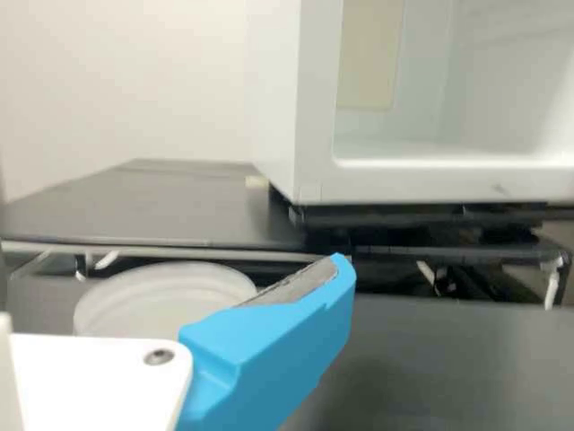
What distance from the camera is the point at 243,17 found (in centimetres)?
82.5

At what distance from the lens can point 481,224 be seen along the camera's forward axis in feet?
1.31

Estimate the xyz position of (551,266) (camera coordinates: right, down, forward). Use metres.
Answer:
(0.262, 0.051, 0.403)

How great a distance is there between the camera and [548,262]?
1.322 feet

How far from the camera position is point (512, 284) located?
41.2 centimetres

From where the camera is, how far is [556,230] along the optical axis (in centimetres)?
42.7

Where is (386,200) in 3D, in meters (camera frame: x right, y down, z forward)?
(0.093, -0.013, 0.379)

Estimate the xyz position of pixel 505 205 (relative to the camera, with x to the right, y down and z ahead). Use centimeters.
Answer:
(21.6, -1.0, 40.2)

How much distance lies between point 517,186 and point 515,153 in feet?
0.48

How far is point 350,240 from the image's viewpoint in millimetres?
399

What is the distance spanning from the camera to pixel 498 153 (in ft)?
1.75

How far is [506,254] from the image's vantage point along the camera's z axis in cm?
39.9

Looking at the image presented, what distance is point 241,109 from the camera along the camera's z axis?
0.89 meters
